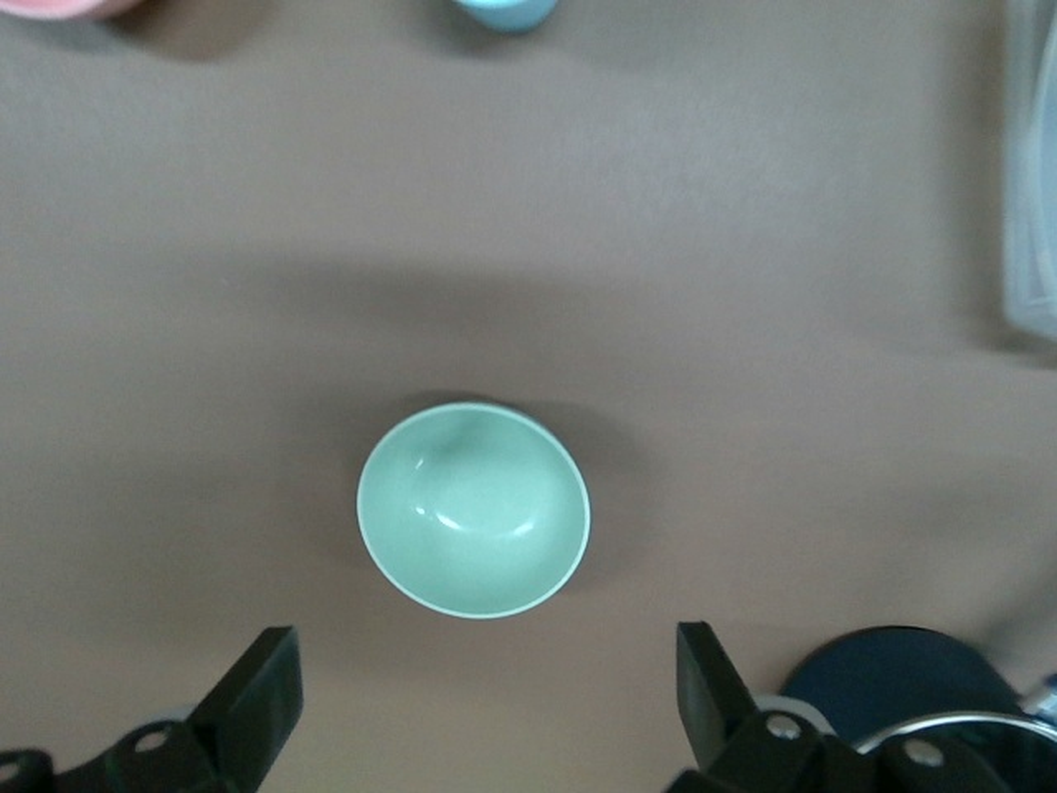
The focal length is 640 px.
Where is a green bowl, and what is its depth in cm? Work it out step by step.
Position in the image: (471, 503)
Edge pixels: (359, 511), (588, 511)
Size in the image = 588 - 359 = 229 px
Real size ≈ 13.7 cm
Depth = focal length * real size / size in the image = 640 * 13.7 / 229 = 38.3 cm
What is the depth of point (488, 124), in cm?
35.3
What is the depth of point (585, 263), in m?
0.369
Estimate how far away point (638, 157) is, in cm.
35.1
